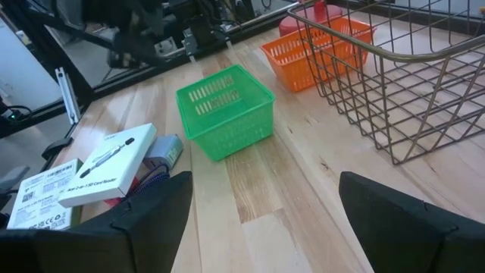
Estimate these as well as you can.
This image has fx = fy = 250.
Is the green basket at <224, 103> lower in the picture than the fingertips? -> No.
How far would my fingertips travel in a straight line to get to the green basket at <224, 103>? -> Roughly 31.9 centimeters.
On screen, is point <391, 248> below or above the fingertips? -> Below.
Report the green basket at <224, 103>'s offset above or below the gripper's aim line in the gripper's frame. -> 3.5 centimeters down.
